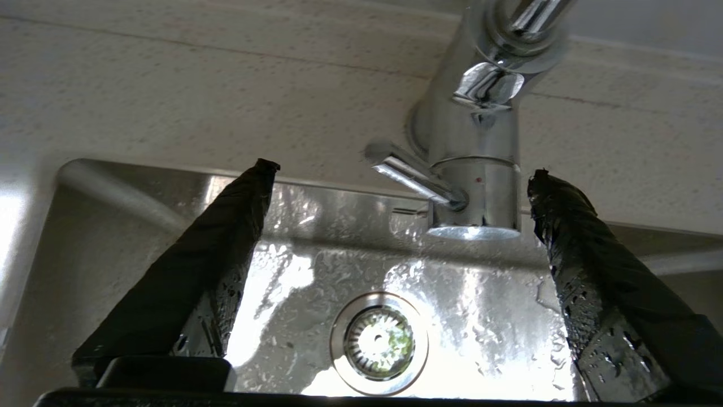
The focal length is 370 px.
Quick one: how much further out is the spot at column 550, row 359 than the spot at column 149, row 165, in centimetres? -> About 19.9 cm
So how far away from us is the spot at column 334, row 58 in this picture, in centimetres? -> About 25.4 cm
depth from camera for the spot at column 135, row 85
(in centimetres) -> About 24.5 cm
which one closer to camera, the spot at column 666, row 37 or the spot at column 86, row 325? -> The spot at column 666, row 37
Distance, the spot at column 334, row 58 to the spot at column 666, row 37, in centimetres? -> About 21.3 cm
Quick check: how far is the spot at column 114, row 163 from the spot at column 86, row 325, in centimetres? -> About 14.7 cm
